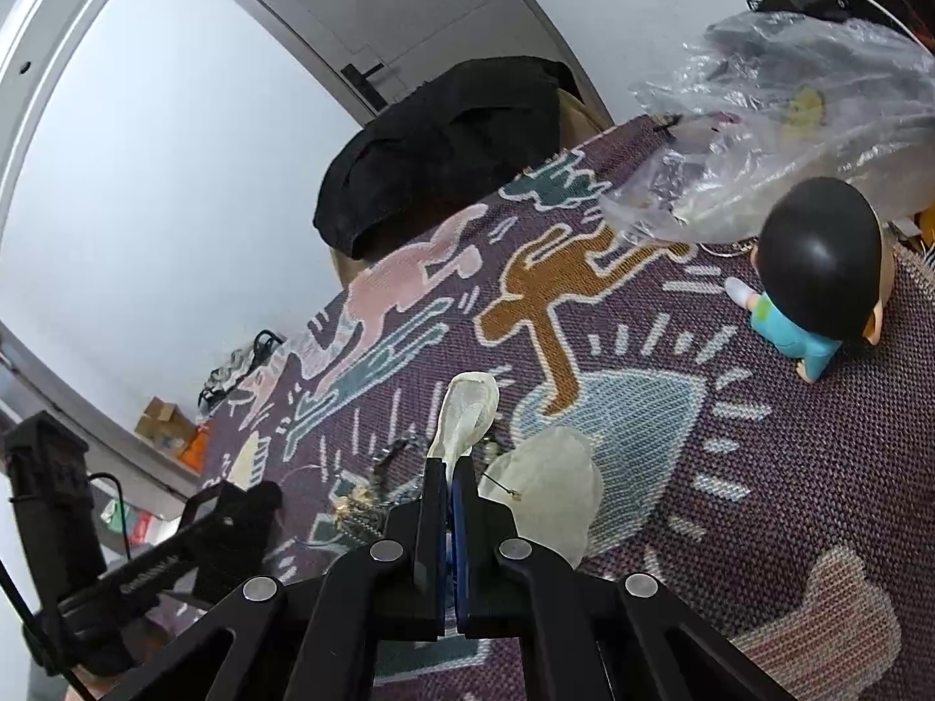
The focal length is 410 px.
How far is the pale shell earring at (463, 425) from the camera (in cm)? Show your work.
Real span ≈ 1.7 cm
Edges: (438, 417), (485, 432)
Span in pixels = √((485 - 438)² + (432 - 417)²) = 49 px
Distance = focal length · real span / span in pixels = 410 · 1.7 / 49 = 14.2 cm
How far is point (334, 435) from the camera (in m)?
0.365
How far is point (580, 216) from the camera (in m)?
0.332
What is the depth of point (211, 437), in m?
0.582
